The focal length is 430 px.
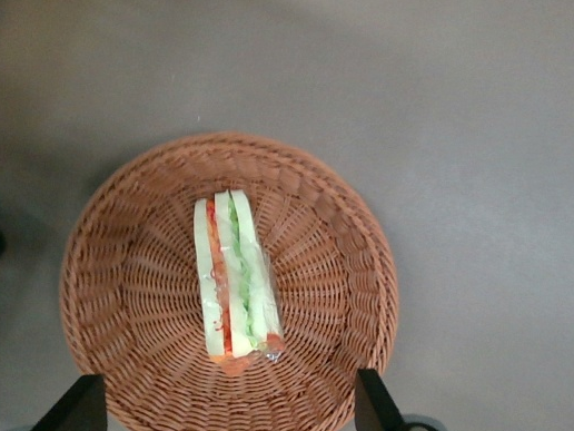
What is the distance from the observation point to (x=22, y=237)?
1.391ft

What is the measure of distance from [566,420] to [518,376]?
0.066 metres

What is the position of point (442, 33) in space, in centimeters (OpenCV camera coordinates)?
(14.0, -16.3, 39.1)

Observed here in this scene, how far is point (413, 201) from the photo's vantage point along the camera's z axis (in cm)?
40.3

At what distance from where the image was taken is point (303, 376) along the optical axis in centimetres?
40.9

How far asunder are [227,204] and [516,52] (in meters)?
0.293

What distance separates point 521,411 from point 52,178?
1.679ft

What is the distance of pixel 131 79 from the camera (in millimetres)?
407

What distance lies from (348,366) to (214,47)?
1.036ft

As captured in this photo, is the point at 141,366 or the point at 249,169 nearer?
the point at 249,169

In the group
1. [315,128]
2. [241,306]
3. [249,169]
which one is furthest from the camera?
[315,128]

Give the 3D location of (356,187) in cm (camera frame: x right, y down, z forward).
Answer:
(6.5, -2.6, 40.5)

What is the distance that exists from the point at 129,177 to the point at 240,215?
0.314 feet

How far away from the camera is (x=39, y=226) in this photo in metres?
0.422

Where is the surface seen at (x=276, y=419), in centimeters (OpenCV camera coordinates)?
(-1.0, 19.0, 39.4)

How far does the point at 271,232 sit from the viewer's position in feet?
1.294

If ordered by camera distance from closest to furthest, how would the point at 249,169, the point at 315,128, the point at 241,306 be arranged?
the point at 241,306
the point at 249,169
the point at 315,128

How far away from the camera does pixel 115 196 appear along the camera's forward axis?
0.362 m

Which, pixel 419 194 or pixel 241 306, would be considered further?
pixel 419 194

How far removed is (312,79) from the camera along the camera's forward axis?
0.399 meters

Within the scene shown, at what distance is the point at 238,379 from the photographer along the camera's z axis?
1.340 feet

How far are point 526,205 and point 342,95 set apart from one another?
0.201 meters

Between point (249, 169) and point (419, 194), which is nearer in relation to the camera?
point (249, 169)
